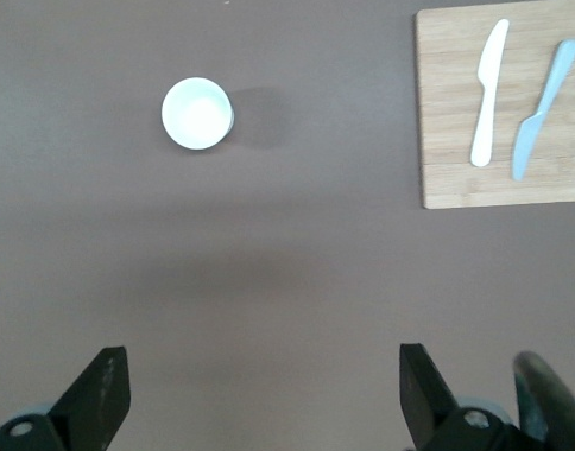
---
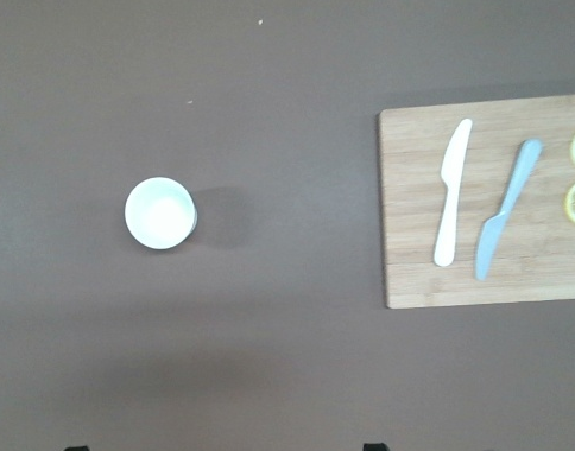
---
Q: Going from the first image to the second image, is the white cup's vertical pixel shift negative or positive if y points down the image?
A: positive
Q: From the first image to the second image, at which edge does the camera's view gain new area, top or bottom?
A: top
